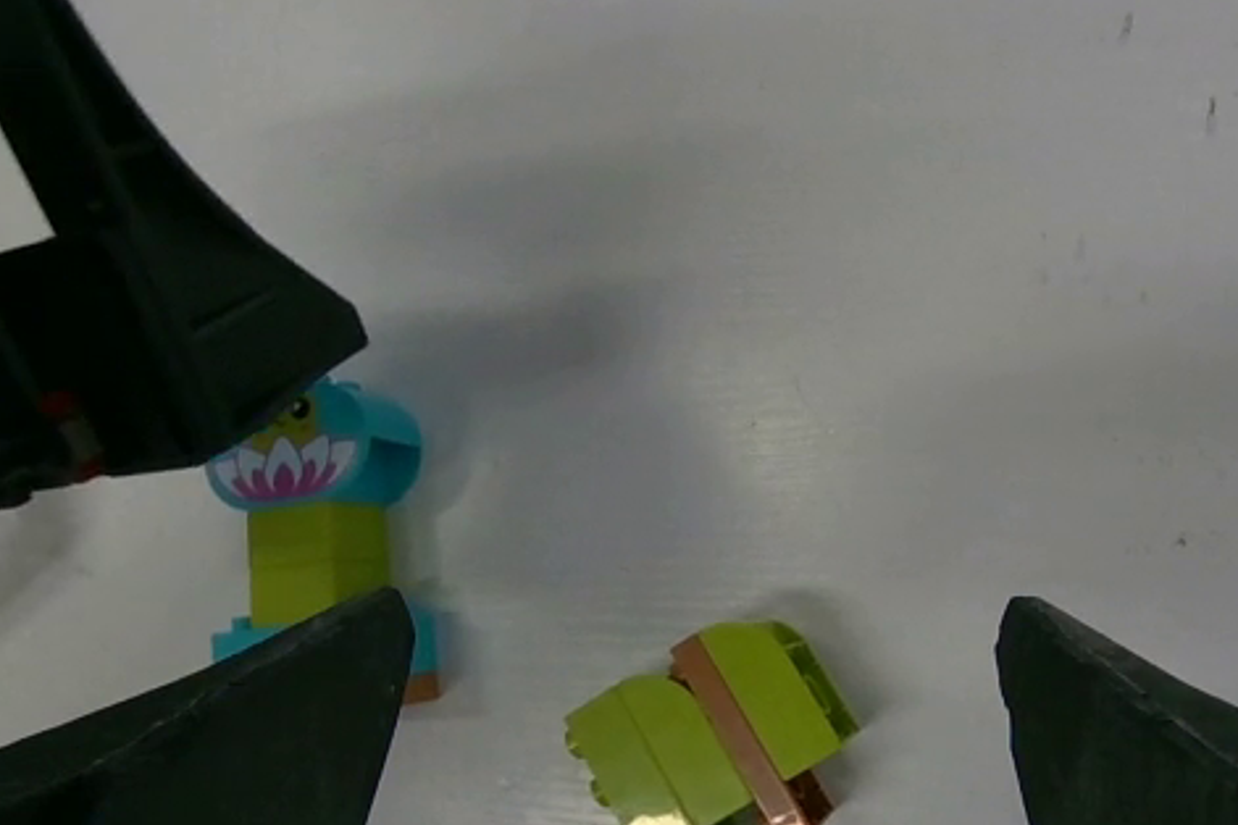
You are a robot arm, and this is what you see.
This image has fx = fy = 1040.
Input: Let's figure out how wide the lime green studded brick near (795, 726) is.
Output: That'd be about 0.8 in.
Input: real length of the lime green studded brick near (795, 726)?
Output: Maybe 1.7 in.
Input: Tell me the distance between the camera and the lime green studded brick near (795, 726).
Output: Close to 11.0 in.
